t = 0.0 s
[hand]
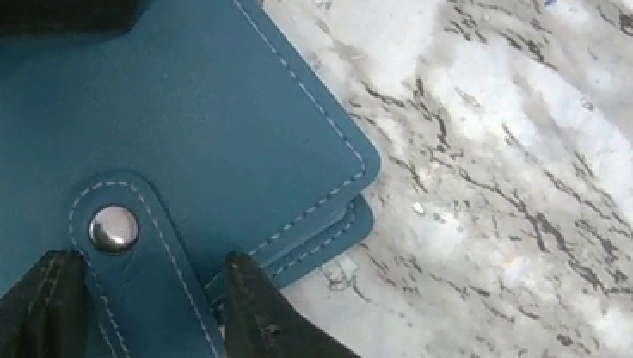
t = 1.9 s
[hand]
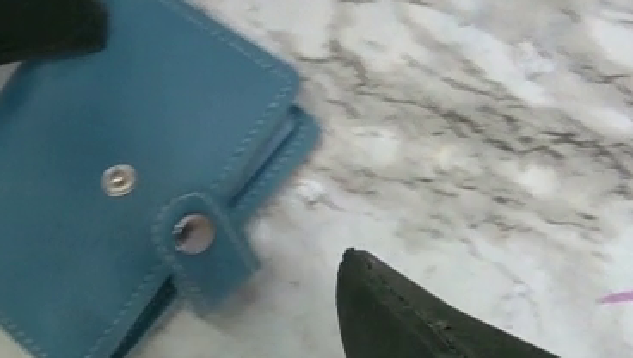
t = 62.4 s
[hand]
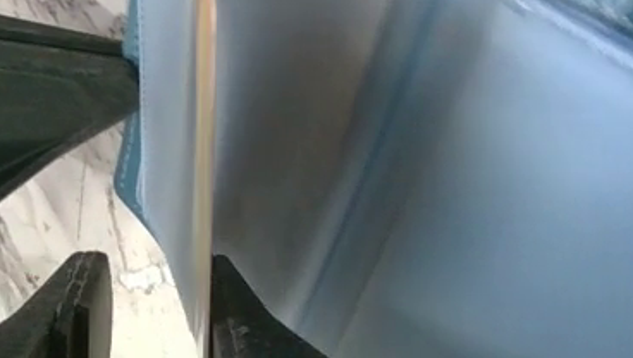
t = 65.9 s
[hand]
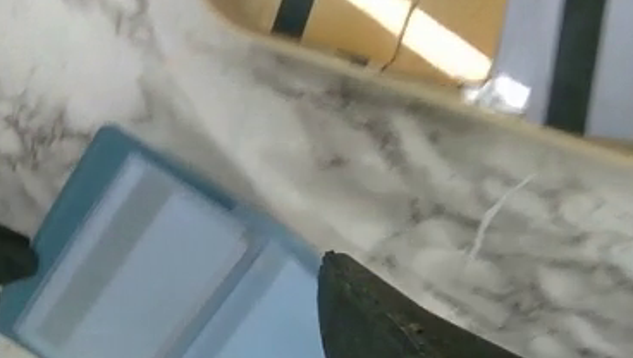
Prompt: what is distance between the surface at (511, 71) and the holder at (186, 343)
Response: Approximately 15.4 cm

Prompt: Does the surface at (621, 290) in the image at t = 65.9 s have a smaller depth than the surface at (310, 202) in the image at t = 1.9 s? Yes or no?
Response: No

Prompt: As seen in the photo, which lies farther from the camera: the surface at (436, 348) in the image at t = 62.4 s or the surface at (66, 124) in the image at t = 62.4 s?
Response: The surface at (66, 124) in the image at t = 62.4 s

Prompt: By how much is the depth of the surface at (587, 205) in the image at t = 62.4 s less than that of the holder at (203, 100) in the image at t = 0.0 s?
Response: 4.0 cm

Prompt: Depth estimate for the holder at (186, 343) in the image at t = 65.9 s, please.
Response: Approximately 29.0 cm

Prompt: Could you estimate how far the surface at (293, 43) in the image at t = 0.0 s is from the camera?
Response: Approximately 16.2 cm

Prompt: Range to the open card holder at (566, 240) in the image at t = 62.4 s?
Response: Approximately 10.9 cm

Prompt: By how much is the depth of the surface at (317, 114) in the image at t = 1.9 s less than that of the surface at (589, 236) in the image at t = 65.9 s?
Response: 4.5 cm

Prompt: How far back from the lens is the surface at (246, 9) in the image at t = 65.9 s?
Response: Approximately 28.6 cm

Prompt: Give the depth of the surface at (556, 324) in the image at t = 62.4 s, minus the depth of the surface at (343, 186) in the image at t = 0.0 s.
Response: -3.9 cm

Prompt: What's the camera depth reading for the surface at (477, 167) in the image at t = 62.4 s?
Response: Approximately 11.7 cm

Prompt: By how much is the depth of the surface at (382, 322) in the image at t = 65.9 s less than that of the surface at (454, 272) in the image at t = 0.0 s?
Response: 6.2 cm

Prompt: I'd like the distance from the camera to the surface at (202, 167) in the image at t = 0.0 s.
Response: Approximately 14.7 cm

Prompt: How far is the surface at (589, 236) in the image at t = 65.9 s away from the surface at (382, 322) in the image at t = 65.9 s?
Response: Approximately 17.3 cm

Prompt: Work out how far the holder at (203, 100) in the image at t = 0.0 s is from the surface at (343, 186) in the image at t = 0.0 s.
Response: Approximately 3.2 cm

